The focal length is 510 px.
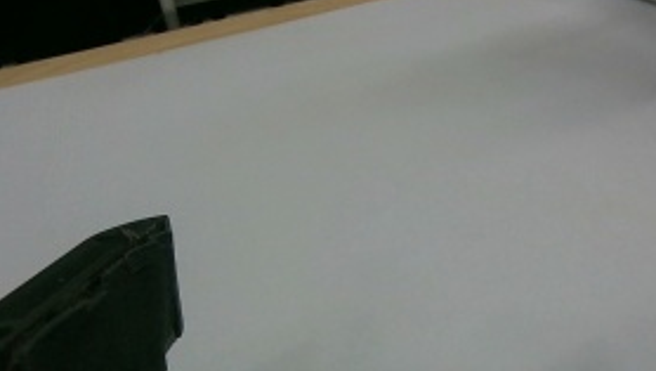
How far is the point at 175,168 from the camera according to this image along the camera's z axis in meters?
0.280

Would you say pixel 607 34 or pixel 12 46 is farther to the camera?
pixel 12 46

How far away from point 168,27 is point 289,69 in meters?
1.431

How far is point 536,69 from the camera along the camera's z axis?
1.101 feet

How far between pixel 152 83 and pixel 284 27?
0.395ft

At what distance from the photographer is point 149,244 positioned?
8.1 centimetres

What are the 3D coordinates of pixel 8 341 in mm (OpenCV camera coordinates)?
(-34, 17, 57)

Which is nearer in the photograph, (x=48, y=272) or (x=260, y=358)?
(x=48, y=272)

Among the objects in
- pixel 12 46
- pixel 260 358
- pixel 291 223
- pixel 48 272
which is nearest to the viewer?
pixel 48 272

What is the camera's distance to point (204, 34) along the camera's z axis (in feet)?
1.567

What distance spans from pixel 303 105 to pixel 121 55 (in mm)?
218

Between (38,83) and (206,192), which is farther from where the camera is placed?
(38,83)

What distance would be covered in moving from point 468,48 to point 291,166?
0.178 m

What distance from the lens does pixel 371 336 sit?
182 mm

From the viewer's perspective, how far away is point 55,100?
357 millimetres

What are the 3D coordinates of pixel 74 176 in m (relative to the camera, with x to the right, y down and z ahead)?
(-0.132, -0.004, 0.283)

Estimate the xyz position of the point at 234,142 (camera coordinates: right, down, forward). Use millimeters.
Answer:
(-51, -23, 296)

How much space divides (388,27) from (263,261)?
260 mm

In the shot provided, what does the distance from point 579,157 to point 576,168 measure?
11 mm

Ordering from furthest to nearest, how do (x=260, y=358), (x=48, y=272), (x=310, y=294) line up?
(x=310, y=294) > (x=260, y=358) > (x=48, y=272)

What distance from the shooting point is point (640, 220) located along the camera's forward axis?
21.3cm

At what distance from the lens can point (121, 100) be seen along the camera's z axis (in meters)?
0.350

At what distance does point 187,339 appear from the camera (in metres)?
0.191
